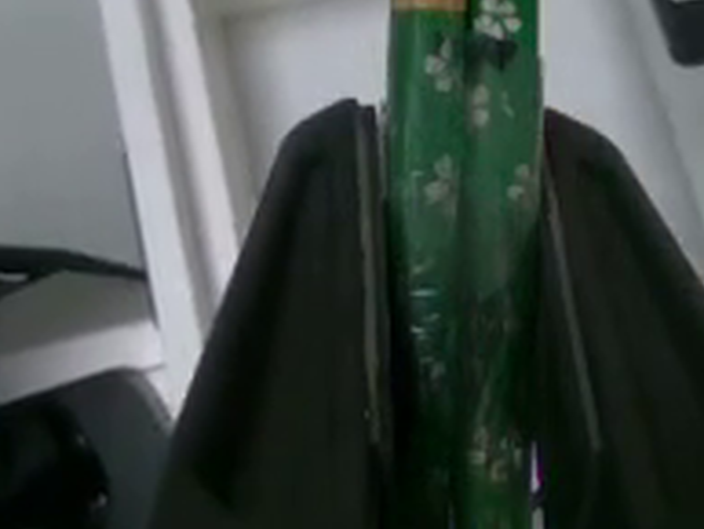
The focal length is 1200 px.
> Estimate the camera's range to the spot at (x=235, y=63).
70.6 cm
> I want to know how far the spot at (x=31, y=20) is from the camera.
111.5 cm
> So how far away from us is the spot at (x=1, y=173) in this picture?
109.2 cm
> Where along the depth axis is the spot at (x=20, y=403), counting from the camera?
85.0 cm
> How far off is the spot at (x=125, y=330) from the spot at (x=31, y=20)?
41.0 cm
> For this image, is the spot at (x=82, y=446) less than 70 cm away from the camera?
No
